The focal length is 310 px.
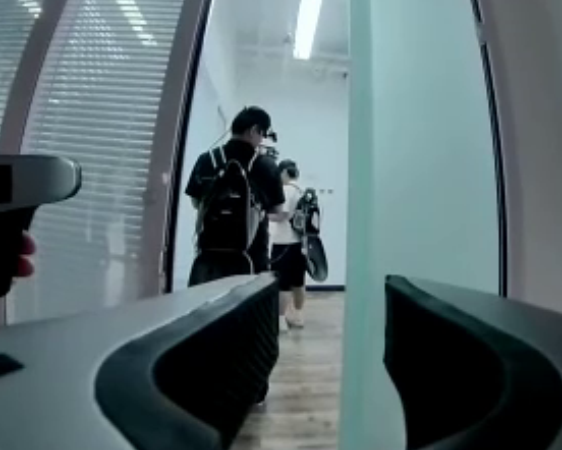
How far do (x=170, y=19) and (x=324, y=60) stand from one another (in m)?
3.77

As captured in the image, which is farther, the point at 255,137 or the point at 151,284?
the point at 255,137

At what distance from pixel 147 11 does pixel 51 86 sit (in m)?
0.33

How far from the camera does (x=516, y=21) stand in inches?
26.89

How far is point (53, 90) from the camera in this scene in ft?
2.27

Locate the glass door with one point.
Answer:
(387, 108)

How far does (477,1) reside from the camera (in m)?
0.69

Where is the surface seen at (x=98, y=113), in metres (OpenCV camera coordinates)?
(-0.472, -0.252, 0.702)

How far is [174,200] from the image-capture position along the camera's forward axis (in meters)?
0.72

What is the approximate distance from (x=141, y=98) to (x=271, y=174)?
100.5 centimetres

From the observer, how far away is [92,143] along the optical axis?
70.8cm

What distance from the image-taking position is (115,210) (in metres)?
0.72

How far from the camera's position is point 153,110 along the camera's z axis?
27.58 inches

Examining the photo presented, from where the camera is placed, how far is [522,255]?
0.73 metres

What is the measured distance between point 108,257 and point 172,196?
21.5 centimetres

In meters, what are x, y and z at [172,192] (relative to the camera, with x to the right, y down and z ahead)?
(-0.255, -0.068, 0.718)
